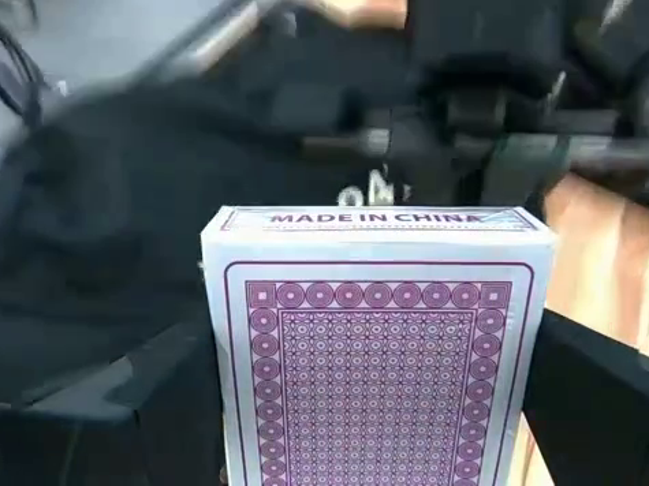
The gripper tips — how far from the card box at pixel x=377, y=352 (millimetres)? 21 millimetres.
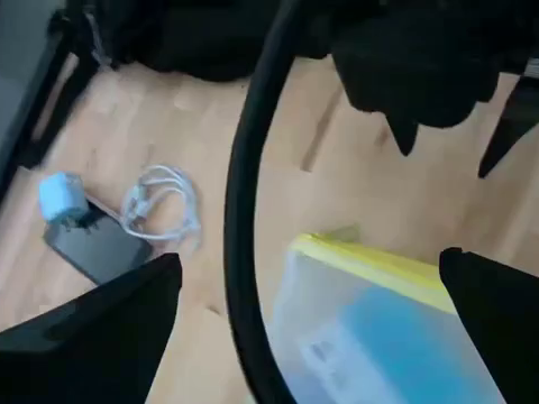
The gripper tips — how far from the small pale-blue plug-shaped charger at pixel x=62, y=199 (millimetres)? 369 millimetres.
